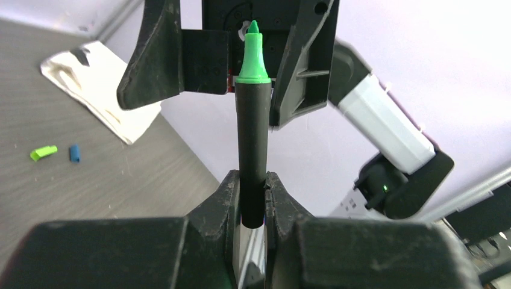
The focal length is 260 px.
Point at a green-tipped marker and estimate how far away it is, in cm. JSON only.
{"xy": [252, 88], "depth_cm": 10.9}
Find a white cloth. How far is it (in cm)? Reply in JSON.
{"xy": [89, 80], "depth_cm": 53.9}
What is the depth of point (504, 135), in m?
0.70
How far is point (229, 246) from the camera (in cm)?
7.7
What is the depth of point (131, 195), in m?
0.48
